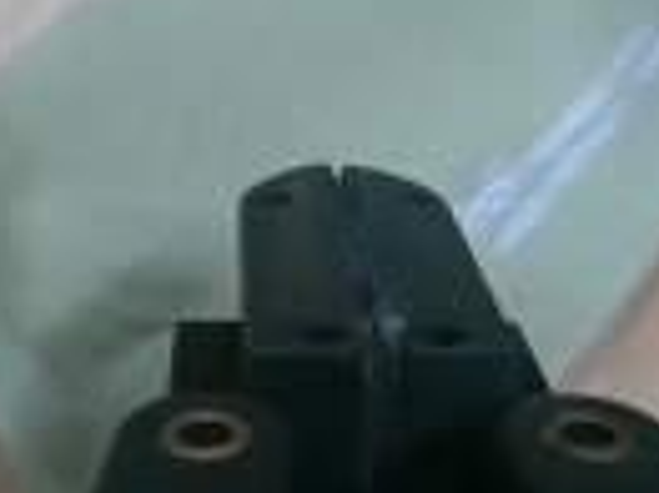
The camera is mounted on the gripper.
(1) Range to the spot at (420, 228)? (in m) A rough figure will do. Use a full sentence.
Solution: The camera sees the spot at (420, 228) at a depth of 0.10 m.
(2) For this image, is the spot at (42, 425) less than 0.056 m away from the camera? Answer yes or no.
Solution: No
(3) Estimate how far the spot at (656, 324) lies from the spot at (420, 228) in the physical scene. (in m) A rough figure will do. Use a full sentence.
Solution: The spot at (656, 324) lies at a distance from the spot at (420, 228) of about 0.06 m.
(4) What's the z-distance of the spot at (656, 324) from the camera? (in m) A rough figure will do. Use a full sentence.
Solution: From the viewpoint of this photo, the spot at (656, 324) is 0.15 m away.
(5) Kindly provide the distance between the spot at (465, 62) and the spot at (636, 213). (in m) A rough figure will do. Use a full sentence.
Solution: Measured in 3D, the distance from the spot at (465, 62) to the spot at (636, 213) is 0.03 m.
(6) Find the distance between the spot at (203, 32) and the camera. (in m) A rough figure will do. Use a full sentence.
Solution: The depth of the spot at (203, 32) is 0.15 m.
(7) How far does the camera sit from the spot at (465, 62)? (in m) A rough figure will do. Use a full sentence.
Solution: The spot at (465, 62) has a depth from the camera of 0.16 m.
